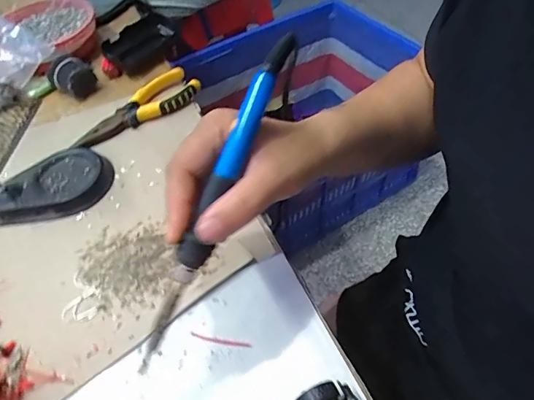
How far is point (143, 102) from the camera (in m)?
0.443
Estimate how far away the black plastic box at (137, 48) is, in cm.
52.0
